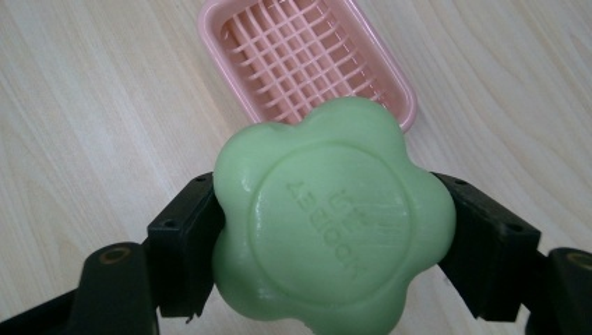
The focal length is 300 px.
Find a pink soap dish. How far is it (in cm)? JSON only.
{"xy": [299, 52], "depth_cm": 18.4}
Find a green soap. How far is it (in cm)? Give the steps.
Pixel: (339, 214)
Edges: (226, 216), (454, 216)
Size in pixels = 454 - 226 = 228 px
True size: about 5.7 cm
Distance = focal length * true size / size in pixels = 300 * 5.7 / 228 = 7.5 cm
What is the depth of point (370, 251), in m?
0.069
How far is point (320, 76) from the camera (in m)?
0.184
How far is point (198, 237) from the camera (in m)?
0.071
